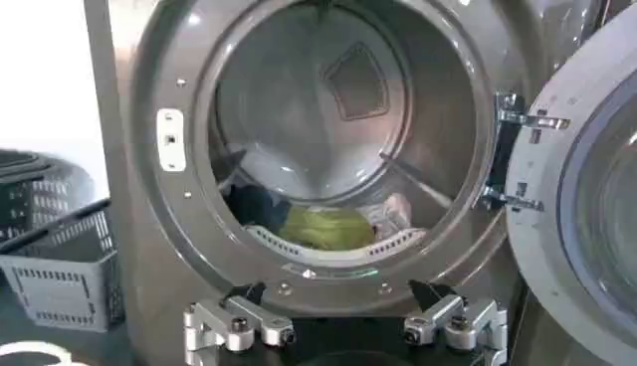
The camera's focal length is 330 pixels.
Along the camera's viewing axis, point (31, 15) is 21 in out.
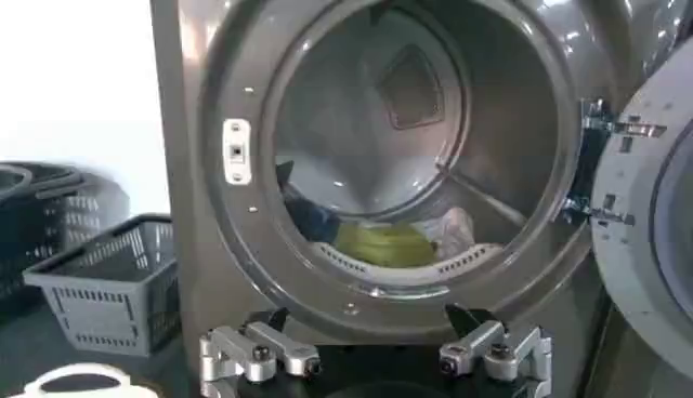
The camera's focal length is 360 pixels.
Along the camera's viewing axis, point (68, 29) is 23 in out.
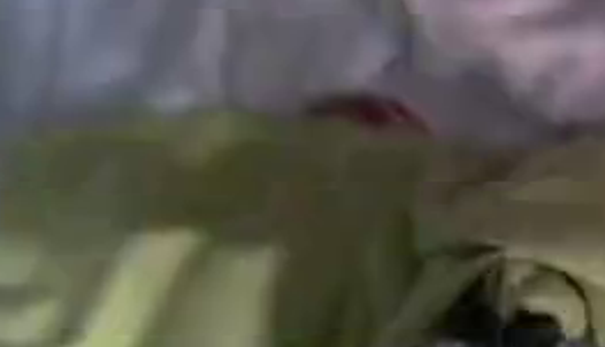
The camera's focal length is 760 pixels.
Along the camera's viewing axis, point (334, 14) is 12 in out.
